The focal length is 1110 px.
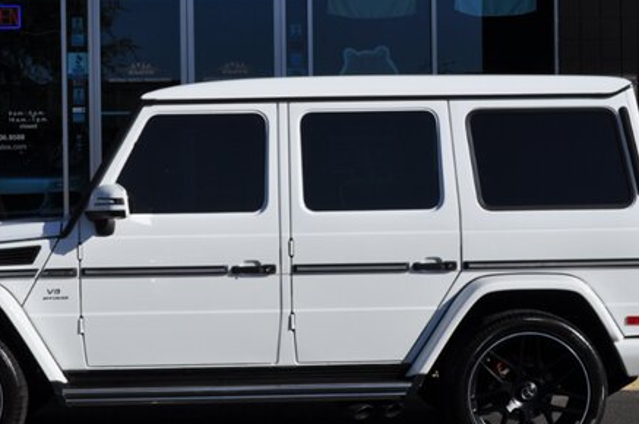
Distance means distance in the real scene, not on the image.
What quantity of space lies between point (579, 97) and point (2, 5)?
309 inches

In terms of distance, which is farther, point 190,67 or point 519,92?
point 190,67

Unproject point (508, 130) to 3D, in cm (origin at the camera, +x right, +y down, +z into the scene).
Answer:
(103, -44, 611)

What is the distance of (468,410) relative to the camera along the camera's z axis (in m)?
5.93

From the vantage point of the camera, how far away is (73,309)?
229 inches

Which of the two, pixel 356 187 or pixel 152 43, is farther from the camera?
pixel 152 43

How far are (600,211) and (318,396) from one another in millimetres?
1819

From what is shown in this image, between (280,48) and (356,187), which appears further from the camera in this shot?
(280,48)

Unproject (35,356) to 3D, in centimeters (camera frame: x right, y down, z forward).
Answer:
(-149, 76, 575)

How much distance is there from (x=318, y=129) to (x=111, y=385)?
5.80 feet

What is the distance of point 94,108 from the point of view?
475 inches

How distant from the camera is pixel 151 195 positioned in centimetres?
590

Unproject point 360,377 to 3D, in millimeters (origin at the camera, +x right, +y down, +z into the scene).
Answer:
(220, 896, 5988)

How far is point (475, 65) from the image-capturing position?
12.5 metres

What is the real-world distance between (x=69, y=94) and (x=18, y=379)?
6.76 metres

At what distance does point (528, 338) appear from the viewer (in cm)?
601

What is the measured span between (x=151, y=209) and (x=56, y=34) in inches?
267

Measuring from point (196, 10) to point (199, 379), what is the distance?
709cm

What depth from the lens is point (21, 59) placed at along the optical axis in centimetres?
1205

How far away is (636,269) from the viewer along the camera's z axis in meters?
6.01

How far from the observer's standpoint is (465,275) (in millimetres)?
5964
